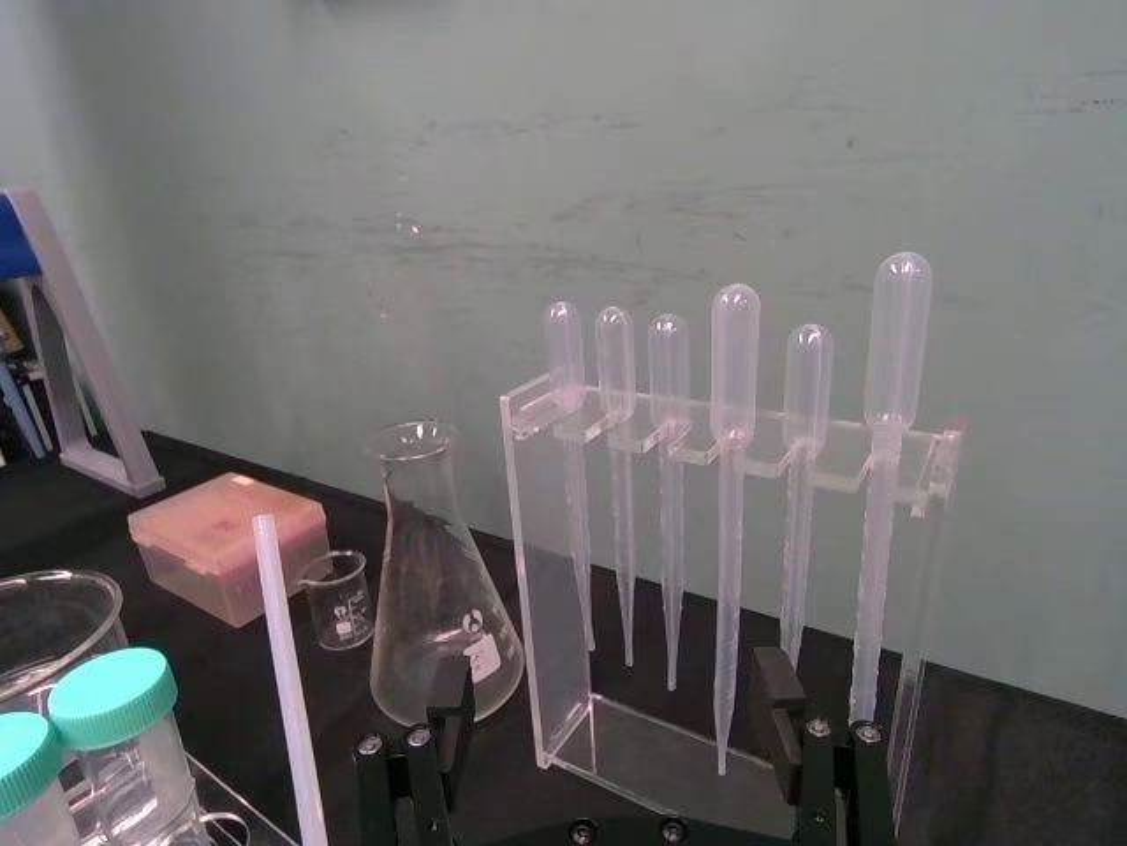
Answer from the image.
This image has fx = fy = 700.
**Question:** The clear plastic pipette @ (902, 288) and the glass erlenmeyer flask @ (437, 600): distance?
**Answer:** 25.6 centimeters

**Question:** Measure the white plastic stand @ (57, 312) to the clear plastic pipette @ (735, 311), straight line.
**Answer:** 63.2 centimeters

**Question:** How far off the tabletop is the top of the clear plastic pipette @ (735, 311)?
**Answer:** 23.2 centimeters

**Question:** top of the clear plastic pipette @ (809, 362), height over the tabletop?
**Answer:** 22.1 centimeters

